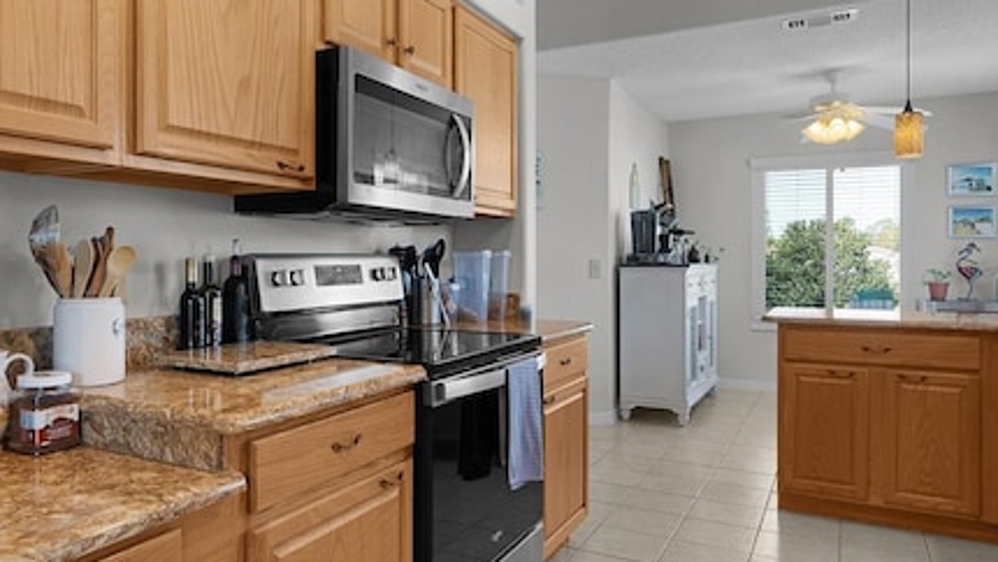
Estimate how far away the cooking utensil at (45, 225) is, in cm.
161.6
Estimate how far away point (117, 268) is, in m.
1.760
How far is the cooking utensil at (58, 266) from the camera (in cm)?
164.6
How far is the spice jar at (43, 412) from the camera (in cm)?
146.7
